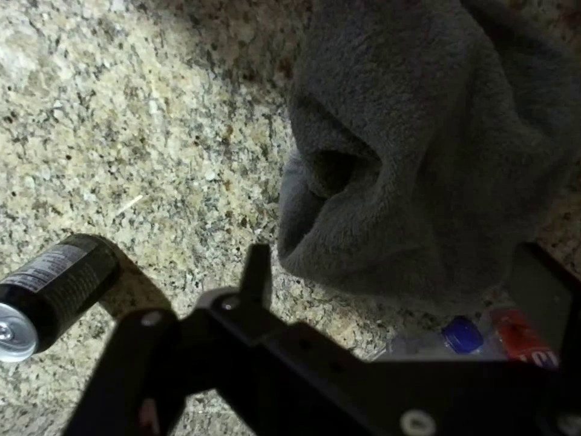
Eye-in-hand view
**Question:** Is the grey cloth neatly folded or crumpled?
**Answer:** The grey cloth is crumpled.

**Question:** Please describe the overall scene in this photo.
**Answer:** The photo shows a speckled, stone-like surface viewed from above, with a soft grey fabric item on the right and a dark beverage can on the left. A clear plastic bottle with a blue cap and an item with a red label are partly visible near the lower right. Black parts of a gripper extend across the bottom of the view.

**Question:** What depth does the camera see the black can at (45, 297) at? No need to be exact. Don't use digits.
**Answer:** Thirty-five centimetres.

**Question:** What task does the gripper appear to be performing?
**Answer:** The gripper appears to be positioned over a countertop, possibly to pick up or move one of the items, although the exact task is not clear.

